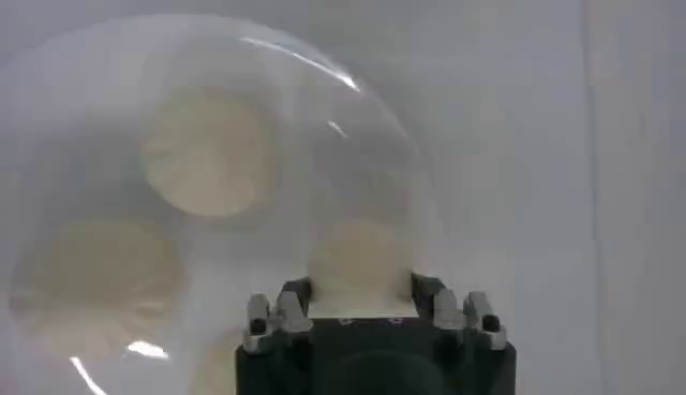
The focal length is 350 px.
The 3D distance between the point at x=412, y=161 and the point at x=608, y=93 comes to 23.1 cm.
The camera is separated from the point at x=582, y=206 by 33.3 cm.
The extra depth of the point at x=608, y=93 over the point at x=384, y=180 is 7.6 cm.
